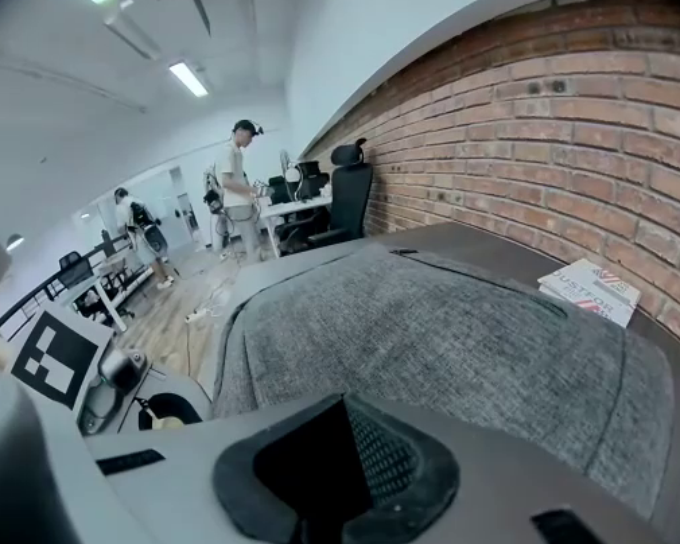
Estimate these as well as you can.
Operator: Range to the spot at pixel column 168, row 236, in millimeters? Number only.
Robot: 4158
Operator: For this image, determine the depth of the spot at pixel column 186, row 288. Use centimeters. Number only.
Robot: 242.3
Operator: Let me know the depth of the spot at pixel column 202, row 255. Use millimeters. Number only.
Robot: 3769
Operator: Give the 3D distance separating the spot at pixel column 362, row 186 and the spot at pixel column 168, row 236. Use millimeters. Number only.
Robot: 5204
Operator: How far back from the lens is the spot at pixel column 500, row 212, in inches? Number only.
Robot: 21.4
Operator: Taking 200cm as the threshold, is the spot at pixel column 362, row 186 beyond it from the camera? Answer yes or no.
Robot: No.
